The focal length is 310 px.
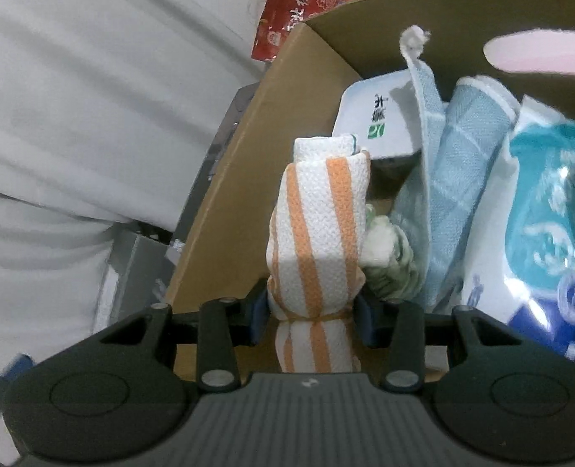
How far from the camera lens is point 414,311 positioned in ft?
0.293

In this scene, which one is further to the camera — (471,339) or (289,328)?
(289,328)

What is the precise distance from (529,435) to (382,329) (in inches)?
2.39

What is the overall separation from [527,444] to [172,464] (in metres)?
0.060

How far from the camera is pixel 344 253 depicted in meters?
0.109

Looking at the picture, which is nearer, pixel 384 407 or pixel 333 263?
pixel 384 407

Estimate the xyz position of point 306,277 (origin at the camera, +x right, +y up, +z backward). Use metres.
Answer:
(0.007, -0.016, -0.111)

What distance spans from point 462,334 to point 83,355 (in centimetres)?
9.7

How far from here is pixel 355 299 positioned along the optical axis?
11.4 cm

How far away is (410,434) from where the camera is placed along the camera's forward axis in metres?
0.043

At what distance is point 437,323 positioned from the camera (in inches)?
3.39

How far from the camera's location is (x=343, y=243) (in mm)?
108

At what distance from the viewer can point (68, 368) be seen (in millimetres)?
54

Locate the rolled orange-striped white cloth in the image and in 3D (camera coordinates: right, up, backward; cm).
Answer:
(318, 230), at (1.1, 0.1, -10.8)

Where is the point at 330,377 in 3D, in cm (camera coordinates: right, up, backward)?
(0.9, -3.1, -6.1)

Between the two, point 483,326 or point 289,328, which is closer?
point 483,326

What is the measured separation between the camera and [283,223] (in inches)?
4.37

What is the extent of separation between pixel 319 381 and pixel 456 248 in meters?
0.119
